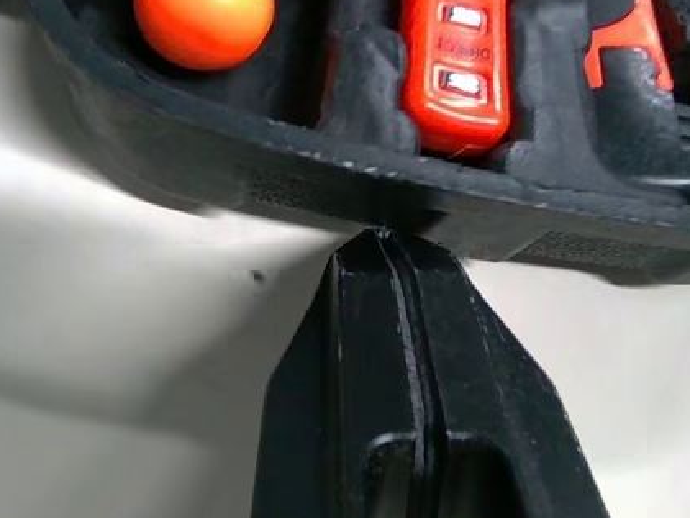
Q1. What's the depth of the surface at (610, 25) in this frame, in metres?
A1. 0.114

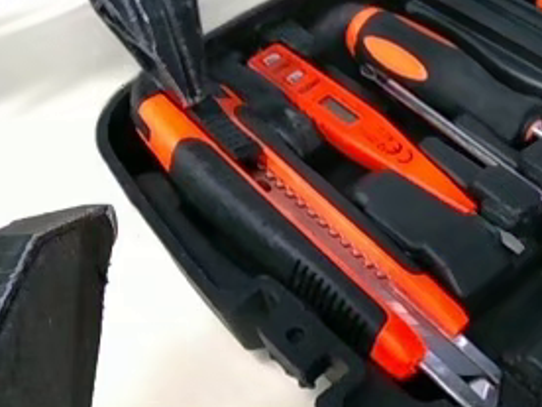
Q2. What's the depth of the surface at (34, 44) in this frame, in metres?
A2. 0.335

